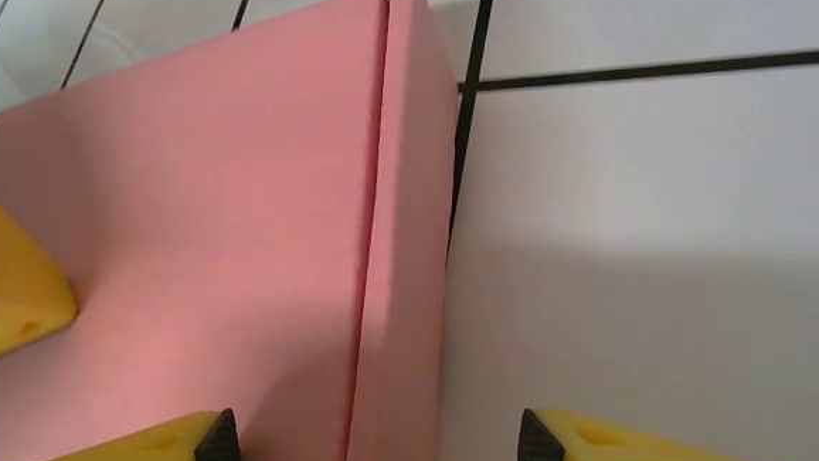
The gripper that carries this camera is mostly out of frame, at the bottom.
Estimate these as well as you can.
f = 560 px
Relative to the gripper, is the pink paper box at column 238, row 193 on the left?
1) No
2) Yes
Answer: 2
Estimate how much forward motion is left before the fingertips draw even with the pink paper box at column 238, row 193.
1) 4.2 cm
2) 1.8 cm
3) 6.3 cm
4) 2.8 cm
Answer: 1
